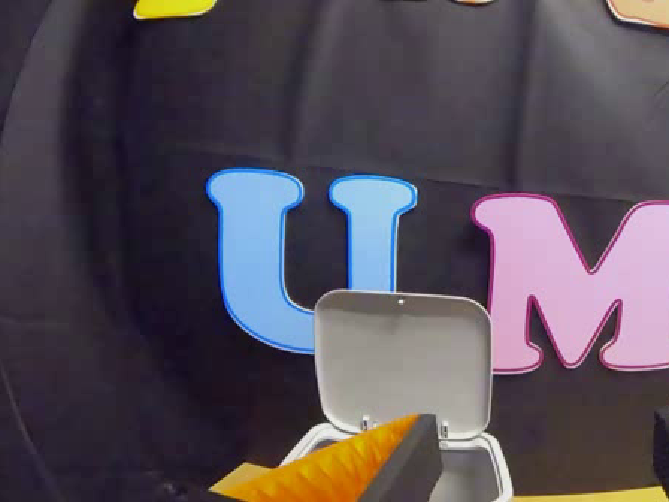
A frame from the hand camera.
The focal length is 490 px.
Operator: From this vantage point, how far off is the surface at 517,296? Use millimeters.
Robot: Approximately 653 millimeters.
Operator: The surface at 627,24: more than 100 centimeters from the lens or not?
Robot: Nope
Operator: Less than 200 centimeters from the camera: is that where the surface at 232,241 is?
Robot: Yep
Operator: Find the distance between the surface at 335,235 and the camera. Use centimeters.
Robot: 71.7 centimeters, roughly.
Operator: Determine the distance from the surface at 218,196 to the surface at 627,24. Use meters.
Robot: Around 0.746 meters.
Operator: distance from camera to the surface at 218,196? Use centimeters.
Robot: The camera is 75.0 centimeters from the surface at 218,196.
